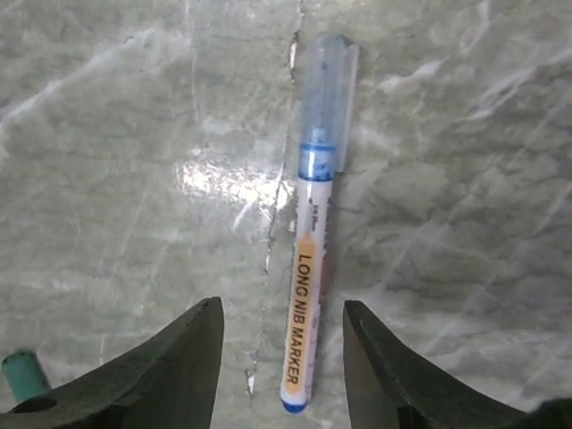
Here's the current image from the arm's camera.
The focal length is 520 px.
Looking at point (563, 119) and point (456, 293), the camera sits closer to point (563, 119).
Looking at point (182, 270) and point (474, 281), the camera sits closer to point (474, 281).
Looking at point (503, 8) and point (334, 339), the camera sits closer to point (503, 8).
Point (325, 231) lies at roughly 0.172 m from the camera.
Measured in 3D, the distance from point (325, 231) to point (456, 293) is 0.050 m.
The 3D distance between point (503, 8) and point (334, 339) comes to 0.121 m.
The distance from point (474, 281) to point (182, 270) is 0.106 m.
